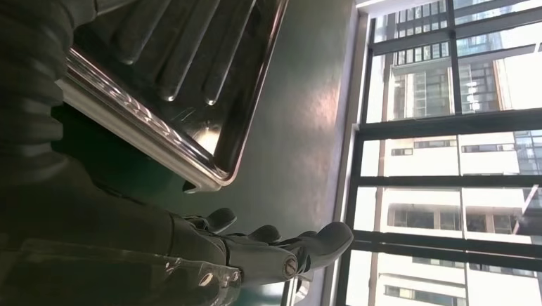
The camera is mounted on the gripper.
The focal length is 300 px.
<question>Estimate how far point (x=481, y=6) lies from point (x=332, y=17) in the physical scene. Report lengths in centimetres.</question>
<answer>358.1 cm</answer>
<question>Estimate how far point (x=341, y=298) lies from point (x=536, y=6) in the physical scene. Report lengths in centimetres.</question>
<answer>351.9 cm</answer>
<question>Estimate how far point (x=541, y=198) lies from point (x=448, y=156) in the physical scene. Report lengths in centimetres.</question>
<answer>81.4 cm</answer>
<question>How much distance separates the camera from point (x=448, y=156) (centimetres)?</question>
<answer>312.7 cm</answer>
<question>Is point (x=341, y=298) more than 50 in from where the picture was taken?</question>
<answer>Yes</answer>
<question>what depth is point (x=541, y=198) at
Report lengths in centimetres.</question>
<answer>260.2 cm</answer>
